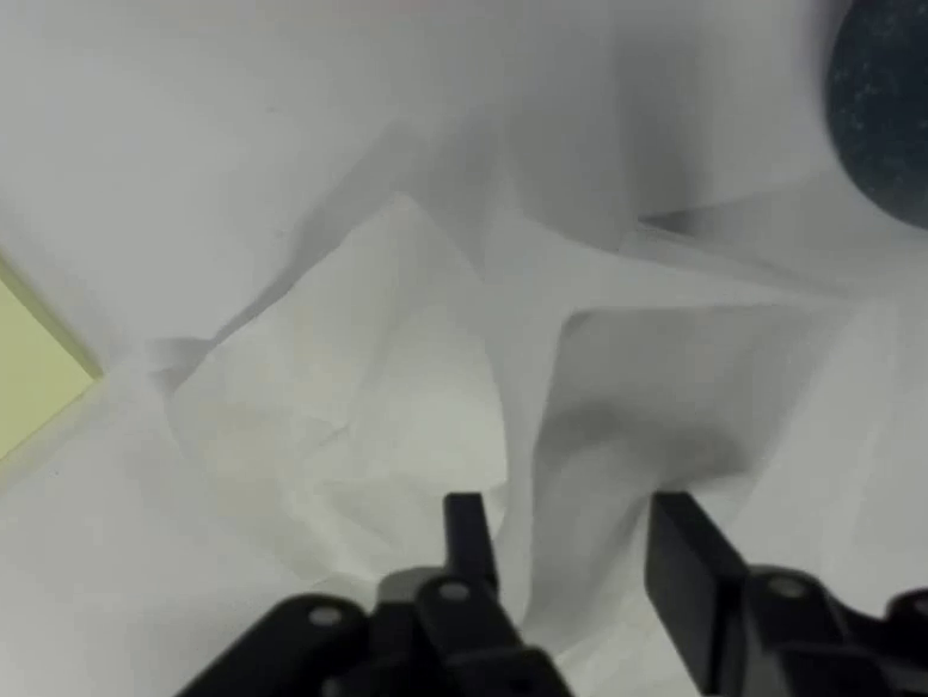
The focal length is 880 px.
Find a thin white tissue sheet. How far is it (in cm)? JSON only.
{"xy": [337, 416], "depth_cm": 30.1}
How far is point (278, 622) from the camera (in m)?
0.12
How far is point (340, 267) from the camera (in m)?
0.29
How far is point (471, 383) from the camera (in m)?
0.30
